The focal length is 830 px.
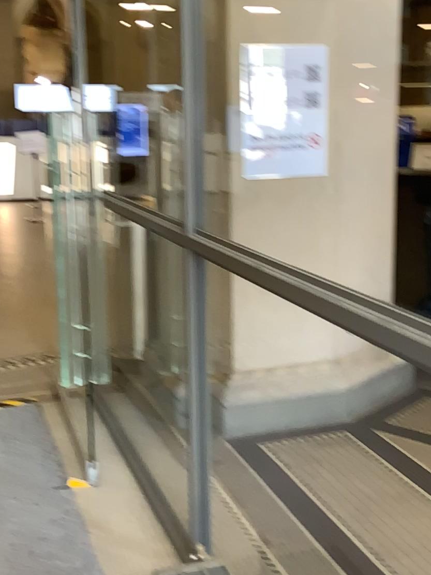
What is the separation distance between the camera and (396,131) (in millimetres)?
4475

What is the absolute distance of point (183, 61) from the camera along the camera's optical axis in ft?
11.2

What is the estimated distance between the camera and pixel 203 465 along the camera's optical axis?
269cm

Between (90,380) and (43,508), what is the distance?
0.57 meters

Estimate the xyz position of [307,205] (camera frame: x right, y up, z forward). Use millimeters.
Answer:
(444, 396, 3973)

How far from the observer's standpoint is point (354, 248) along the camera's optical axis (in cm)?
425

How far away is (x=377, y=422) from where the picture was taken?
411 cm

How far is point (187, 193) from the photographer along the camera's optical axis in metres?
2.59

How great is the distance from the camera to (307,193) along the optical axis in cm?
395

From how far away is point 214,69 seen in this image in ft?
12.7

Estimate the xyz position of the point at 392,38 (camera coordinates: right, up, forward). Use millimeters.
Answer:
(940, 1317, 4333)

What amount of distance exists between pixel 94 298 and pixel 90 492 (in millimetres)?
793

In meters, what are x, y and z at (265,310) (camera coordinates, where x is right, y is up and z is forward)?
(0.24, -0.11, 4.00)

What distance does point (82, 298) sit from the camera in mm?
3491

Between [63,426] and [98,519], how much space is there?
2.56 feet
